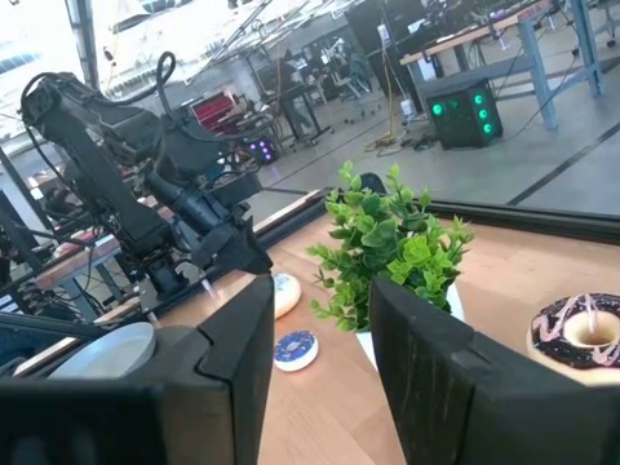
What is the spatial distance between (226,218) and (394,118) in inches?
156.47

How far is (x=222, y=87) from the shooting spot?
4253mm

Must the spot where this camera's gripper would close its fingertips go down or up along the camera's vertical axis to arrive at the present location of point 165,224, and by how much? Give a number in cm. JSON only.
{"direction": "up", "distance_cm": 3.3}

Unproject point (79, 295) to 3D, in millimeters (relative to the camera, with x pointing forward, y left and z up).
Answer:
(1914, 1088, -295)

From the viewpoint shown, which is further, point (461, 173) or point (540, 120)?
point (540, 120)

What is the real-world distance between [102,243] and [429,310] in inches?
81.92

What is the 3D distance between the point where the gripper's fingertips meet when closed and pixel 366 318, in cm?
18.9

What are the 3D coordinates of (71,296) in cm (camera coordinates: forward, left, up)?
(188.8, 111.1, -29.8)

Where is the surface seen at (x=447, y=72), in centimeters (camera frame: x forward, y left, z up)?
(360.1, -115.7, 134.9)

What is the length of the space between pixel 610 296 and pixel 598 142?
2.886 metres

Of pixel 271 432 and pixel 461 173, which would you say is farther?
pixel 461 173

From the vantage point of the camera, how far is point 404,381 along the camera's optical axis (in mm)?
85

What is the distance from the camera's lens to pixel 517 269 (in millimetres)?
410

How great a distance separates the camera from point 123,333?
616mm

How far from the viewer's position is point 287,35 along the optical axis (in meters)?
4.233

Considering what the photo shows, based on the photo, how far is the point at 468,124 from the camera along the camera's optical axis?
11.099ft

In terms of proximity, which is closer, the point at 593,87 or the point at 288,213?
the point at 288,213

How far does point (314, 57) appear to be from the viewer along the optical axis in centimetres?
429.6

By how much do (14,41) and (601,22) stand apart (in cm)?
530.9

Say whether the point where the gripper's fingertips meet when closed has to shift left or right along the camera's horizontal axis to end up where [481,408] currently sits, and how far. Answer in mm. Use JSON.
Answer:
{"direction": "right", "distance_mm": 19}

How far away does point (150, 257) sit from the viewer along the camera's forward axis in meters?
0.720

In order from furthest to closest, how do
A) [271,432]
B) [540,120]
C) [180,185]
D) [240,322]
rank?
[540,120] > [180,185] > [271,432] > [240,322]

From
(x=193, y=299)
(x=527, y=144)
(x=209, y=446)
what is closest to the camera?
(x=209, y=446)

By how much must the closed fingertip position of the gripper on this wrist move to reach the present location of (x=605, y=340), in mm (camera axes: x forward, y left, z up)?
(164, -182, -50)

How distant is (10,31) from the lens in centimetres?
353.6

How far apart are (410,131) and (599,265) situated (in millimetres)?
3924

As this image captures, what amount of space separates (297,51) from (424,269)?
4.430 m
